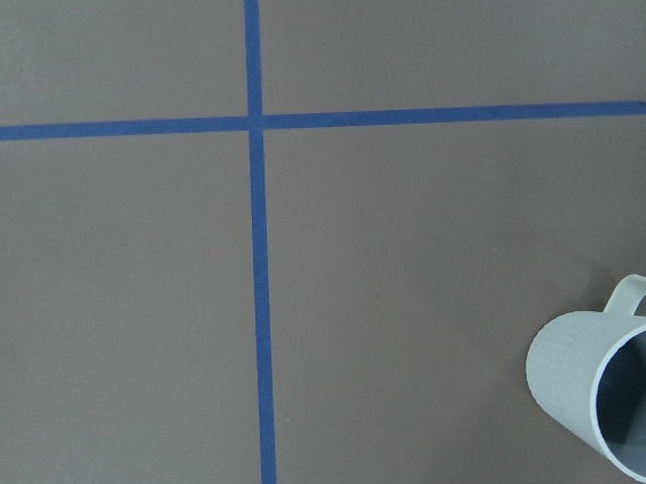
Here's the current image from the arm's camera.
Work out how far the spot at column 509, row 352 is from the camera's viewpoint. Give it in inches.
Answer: about 13.8 inches
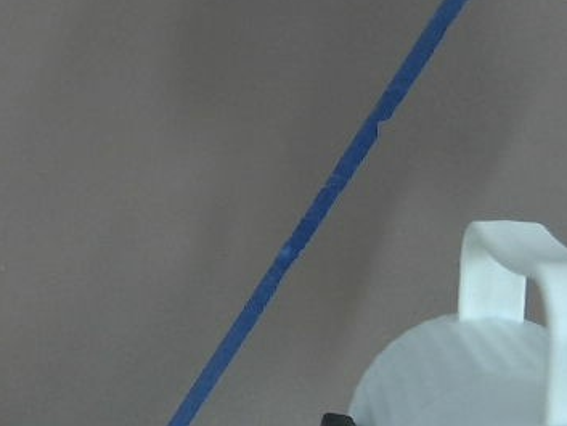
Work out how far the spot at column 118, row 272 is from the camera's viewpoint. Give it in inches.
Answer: about 15.5 inches
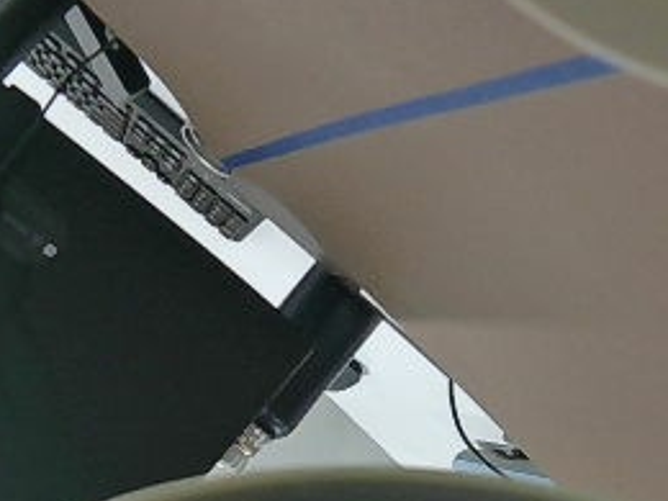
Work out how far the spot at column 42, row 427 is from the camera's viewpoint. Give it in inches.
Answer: about 29.6 inches
